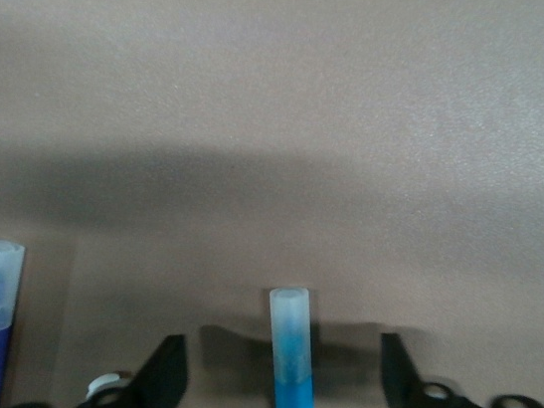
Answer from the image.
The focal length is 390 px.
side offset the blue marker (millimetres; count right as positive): 4
